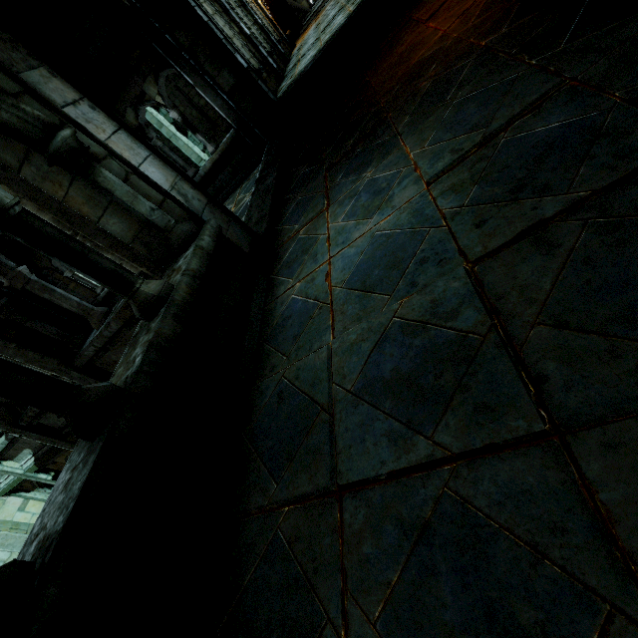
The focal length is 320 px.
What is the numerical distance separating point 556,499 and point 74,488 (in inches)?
84.5

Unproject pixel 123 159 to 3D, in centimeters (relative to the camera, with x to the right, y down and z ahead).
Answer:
(-181, -147, 295)

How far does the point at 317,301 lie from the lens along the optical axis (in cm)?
266

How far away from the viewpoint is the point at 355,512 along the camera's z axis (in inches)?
57.6

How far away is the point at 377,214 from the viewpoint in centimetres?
272

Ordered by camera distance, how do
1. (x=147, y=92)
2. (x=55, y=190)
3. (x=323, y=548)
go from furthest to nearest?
(x=147, y=92)
(x=55, y=190)
(x=323, y=548)

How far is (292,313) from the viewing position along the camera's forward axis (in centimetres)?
285

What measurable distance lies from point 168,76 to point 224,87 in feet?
42.4

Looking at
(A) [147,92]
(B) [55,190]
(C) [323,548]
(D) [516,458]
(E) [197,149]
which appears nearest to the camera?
(D) [516,458]

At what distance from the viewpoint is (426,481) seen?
1.32 metres

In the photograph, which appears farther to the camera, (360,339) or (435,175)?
(435,175)

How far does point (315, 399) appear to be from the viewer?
201cm

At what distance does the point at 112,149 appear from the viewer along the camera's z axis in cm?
290

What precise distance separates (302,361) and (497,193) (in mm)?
1633

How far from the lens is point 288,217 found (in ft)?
13.9

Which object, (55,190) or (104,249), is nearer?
(55,190)

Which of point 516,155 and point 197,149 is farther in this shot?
point 197,149

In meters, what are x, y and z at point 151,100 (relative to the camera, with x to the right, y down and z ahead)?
(-4.00, -5.21, 7.59)

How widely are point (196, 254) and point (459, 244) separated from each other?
2191mm

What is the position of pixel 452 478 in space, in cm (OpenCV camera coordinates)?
(53, 63, 126)

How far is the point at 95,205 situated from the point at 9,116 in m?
0.82

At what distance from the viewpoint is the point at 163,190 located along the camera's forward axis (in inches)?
125

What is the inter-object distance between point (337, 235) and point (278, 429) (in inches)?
72.2
